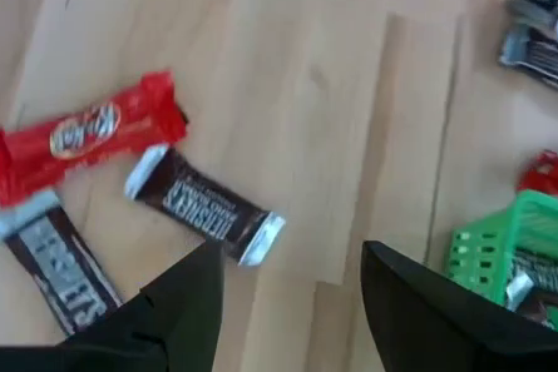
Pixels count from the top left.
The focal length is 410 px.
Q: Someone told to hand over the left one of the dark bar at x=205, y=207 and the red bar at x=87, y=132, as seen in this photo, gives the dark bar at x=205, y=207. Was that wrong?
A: yes
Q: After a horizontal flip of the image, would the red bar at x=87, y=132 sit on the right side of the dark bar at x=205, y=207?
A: yes
